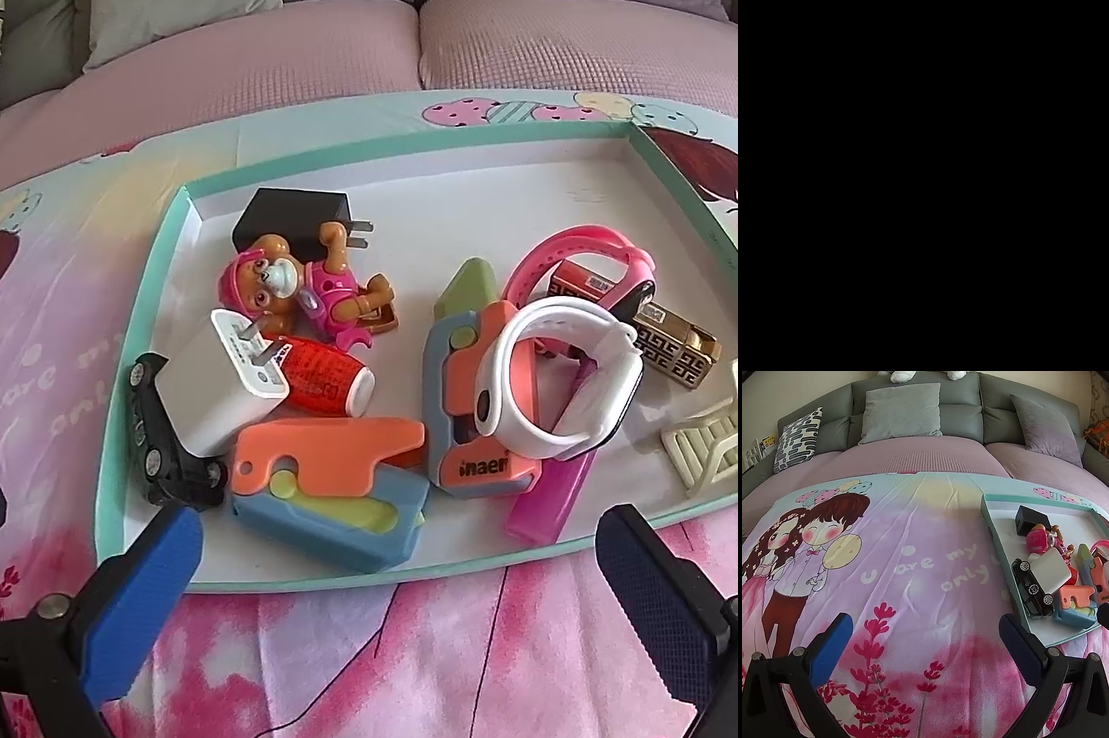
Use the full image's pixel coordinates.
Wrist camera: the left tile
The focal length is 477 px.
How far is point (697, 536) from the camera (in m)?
0.15
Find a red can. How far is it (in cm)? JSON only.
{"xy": [329, 382], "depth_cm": 18.0}
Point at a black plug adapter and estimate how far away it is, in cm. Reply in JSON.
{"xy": [294, 213], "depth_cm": 22.7}
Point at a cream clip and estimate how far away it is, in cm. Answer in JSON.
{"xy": [735, 425], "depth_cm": 13.6}
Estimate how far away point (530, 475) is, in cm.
14.9
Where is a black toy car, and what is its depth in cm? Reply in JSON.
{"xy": [159, 432], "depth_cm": 16.8}
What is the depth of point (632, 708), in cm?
11.8
